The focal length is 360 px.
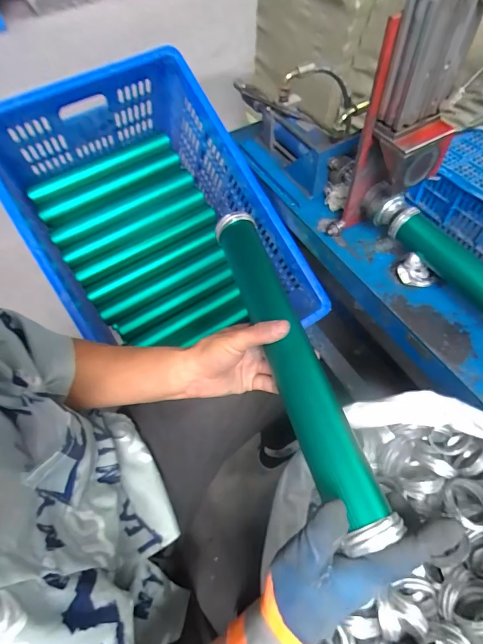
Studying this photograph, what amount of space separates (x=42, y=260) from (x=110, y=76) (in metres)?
0.43

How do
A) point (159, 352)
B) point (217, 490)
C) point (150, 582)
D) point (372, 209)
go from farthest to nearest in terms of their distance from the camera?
point (217, 490) → point (372, 209) → point (150, 582) → point (159, 352)

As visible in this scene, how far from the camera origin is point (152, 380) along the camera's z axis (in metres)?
0.39

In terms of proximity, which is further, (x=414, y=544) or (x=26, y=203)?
(x=26, y=203)

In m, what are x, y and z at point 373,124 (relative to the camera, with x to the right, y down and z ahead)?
(0.184, -0.275, 0.503)

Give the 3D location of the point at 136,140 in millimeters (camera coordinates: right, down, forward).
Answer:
(-287, -496, 985)

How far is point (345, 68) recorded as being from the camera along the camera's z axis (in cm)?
109.1

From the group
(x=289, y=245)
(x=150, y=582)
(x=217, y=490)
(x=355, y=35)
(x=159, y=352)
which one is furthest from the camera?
(x=355, y=35)

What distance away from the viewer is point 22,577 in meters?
0.25

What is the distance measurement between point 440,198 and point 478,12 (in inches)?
26.83

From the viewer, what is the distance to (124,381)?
0.40 m

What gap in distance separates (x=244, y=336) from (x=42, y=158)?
805 millimetres

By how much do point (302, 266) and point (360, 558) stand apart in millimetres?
585

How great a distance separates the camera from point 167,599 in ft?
1.51

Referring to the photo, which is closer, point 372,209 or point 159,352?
point 159,352

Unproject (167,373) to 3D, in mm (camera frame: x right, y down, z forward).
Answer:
(-80, 55, 390)

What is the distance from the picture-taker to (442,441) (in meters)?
0.55

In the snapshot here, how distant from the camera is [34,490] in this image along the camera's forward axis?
29.9 cm

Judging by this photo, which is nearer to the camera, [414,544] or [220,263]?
[414,544]

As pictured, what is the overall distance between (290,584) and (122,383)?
0.25 m

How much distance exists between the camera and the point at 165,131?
39.95 inches

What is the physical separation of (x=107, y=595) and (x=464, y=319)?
580 millimetres

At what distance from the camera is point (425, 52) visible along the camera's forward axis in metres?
0.40
